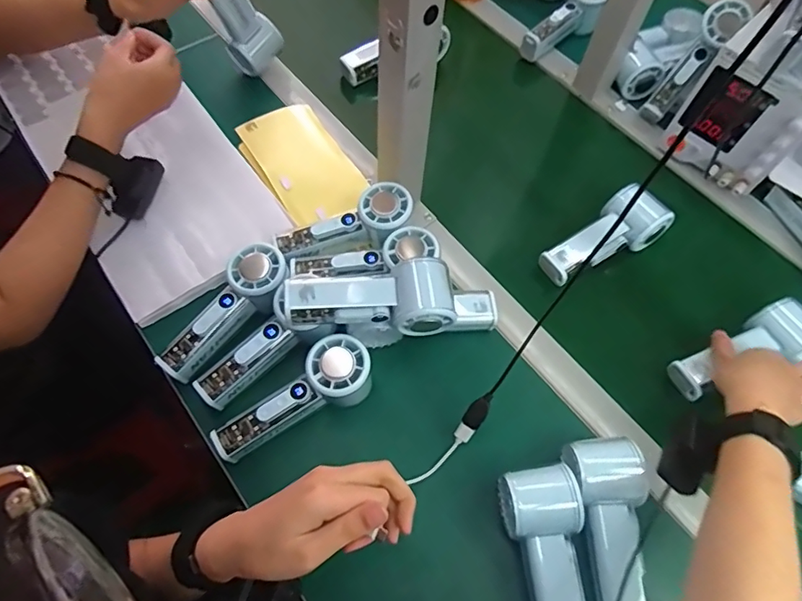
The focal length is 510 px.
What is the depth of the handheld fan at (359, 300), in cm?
46.3
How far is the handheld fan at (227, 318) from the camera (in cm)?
49.1
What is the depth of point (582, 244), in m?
0.55
